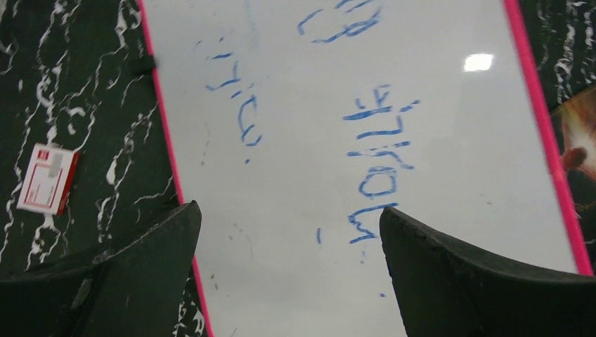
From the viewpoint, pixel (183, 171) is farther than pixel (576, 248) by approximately 13.1 cm.
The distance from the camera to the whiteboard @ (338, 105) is 22.7 cm.
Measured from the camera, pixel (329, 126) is 23.1 cm away.
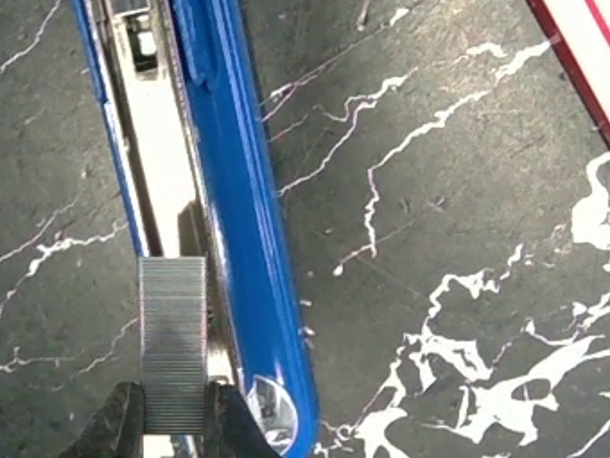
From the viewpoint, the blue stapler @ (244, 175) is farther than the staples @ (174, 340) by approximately 3.3 cm.
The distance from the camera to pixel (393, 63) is 17.5 cm.
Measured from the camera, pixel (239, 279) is 17.9 cm away.
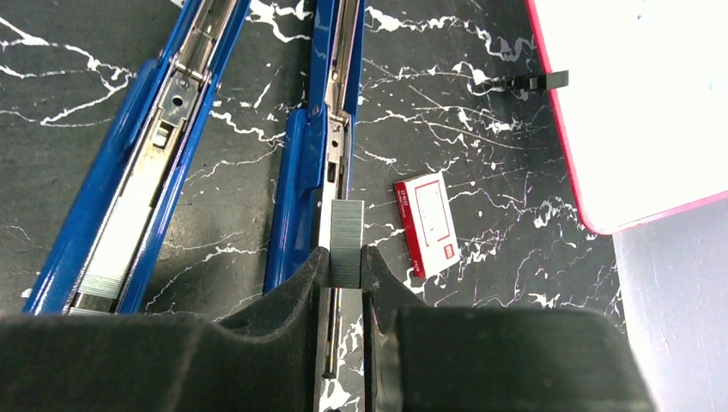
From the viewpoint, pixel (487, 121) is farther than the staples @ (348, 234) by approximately 18.6 cm.
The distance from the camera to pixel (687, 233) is 46.1 cm.
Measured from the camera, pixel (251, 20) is 20.0 cm away.
